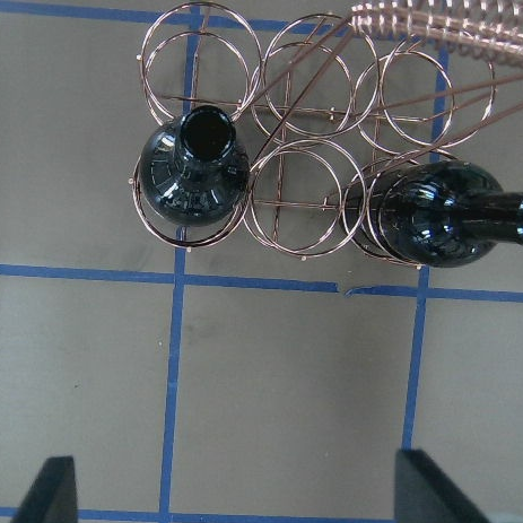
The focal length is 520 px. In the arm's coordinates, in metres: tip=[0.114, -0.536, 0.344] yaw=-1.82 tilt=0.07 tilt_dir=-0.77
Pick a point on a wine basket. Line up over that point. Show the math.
Wine basket: pixel (303, 205)
Spot straight below the gripper: (195, 320)
Offset right in the image ≈ 0.103 m
Offset up in the image ≈ 0.109 m
Image right, in the arm's axes = (cos(yaw), sin(yaw)) = (cos(-1.82), sin(-1.82)) = (-0.247, -0.969)
Image up, in the arm's axes = (-sin(yaw), cos(yaw)) = (0.969, -0.247)
Move = offset right × image right + offset up × image up = 0.103 × (-0.247, -0.969) + 0.109 × (0.969, -0.247) = (0.080, -0.127) m
Goal = tip + move = (0.114, -0.536) + (0.080, -0.127) = (0.194, -0.663) m
Distance to move = √(0.080² + (-0.127)²) = 0.150 m
Already lined up (within 0.02 m)? 0.150 ≥ 0.02, so no
